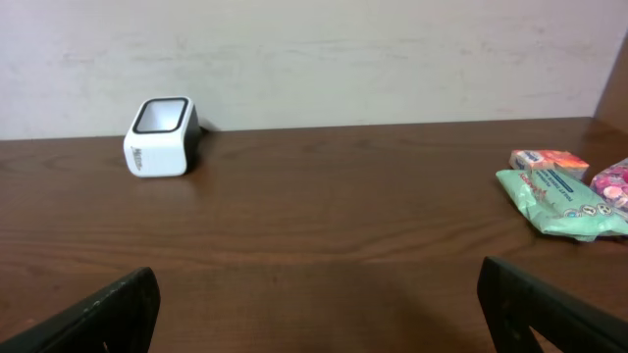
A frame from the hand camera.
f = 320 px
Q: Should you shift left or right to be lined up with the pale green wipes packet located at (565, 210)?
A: Should be right.
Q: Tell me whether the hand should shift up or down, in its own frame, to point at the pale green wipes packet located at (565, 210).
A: You'd move down.
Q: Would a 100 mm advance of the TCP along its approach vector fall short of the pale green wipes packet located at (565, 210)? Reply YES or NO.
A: YES.
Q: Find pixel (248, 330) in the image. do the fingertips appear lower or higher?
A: The fingertips are higher in the image.
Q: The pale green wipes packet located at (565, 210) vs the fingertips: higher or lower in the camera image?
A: The pale green wipes packet located at (565, 210) is higher in the camera image.
